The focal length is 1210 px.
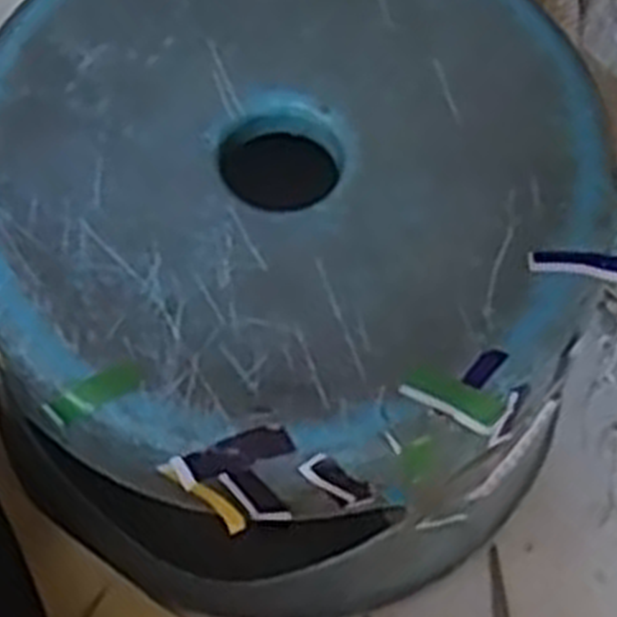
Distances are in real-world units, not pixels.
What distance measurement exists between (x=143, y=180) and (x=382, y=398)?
0.113 metres

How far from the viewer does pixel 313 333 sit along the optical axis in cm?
38.3

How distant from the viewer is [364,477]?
1.225 feet

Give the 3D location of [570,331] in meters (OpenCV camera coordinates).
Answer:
(0.083, 0.007, 0.387)

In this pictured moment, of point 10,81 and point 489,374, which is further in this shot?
point 10,81

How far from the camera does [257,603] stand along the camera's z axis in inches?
18.75

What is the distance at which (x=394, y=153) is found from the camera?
420mm

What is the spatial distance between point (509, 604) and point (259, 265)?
7.98 inches

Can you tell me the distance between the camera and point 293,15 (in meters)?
0.443

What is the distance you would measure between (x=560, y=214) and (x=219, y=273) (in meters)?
0.113

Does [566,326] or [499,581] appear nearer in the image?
[566,326]

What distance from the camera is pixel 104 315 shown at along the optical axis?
0.384 meters

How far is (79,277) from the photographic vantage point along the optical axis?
15.33 inches

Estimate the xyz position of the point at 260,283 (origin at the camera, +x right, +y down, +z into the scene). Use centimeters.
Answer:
(-1.6, -0.8, 39.3)

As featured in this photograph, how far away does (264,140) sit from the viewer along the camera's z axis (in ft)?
1.436

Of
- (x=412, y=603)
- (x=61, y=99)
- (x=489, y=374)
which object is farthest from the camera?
(x=412, y=603)

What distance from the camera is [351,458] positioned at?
1.201ft

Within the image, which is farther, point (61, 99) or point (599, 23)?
point (599, 23)

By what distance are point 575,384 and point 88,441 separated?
0.252 m

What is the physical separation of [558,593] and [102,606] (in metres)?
0.191

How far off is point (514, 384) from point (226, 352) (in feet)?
0.295

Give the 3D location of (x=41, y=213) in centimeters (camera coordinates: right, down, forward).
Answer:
(-8.8, -3.2, 39.8)

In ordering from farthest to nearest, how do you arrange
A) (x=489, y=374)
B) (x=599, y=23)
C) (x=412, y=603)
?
1. (x=599, y=23)
2. (x=412, y=603)
3. (x=489, y=374)
